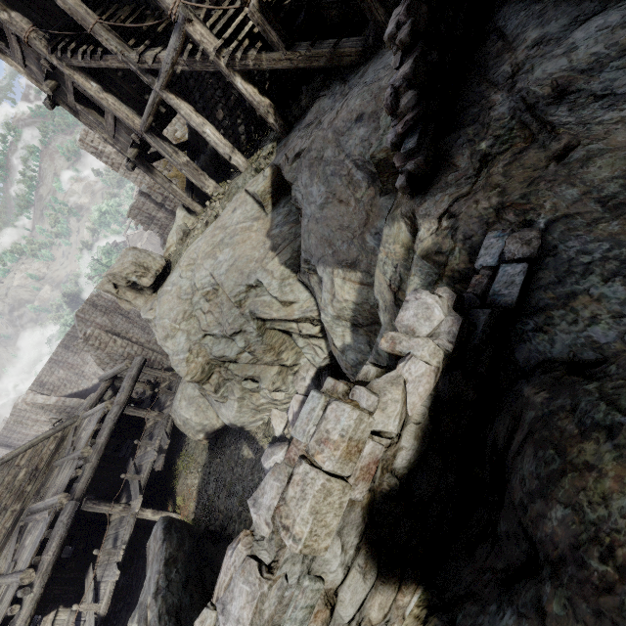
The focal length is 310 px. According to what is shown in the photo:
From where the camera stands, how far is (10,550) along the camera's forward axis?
11727mm

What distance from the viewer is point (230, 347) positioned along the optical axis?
9719mm

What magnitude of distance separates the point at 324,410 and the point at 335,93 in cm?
731

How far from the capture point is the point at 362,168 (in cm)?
469

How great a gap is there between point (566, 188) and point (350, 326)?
12.0ft

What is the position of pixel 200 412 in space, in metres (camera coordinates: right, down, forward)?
(-5.11, 4.49, 14.16)

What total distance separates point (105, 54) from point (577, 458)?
1221 centimetres

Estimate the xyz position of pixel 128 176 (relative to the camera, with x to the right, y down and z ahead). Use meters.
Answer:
(-14.36, -10.63, 24.38)

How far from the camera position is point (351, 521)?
1071 mm

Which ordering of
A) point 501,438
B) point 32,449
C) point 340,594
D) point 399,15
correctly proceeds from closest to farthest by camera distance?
1. point 340,594
2. point 501,438
3. point 399,15
4. point 32,449

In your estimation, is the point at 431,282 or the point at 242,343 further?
the point at 242,343

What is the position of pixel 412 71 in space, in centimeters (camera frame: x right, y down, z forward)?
(78, -189, 246)

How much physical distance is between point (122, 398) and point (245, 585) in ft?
57.4

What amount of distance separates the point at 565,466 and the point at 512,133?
2061 mm

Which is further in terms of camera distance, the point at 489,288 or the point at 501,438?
the point at 489,288

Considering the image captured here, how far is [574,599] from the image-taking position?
90 centimetres

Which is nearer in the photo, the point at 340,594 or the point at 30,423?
the point at 340,594

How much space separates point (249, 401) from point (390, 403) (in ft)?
35.4

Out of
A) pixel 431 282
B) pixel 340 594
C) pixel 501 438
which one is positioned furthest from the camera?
pixel 431 282

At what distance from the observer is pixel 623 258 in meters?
1.28

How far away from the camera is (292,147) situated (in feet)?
23.1

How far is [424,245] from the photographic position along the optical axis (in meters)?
2.22

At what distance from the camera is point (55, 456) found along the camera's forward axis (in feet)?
47.2
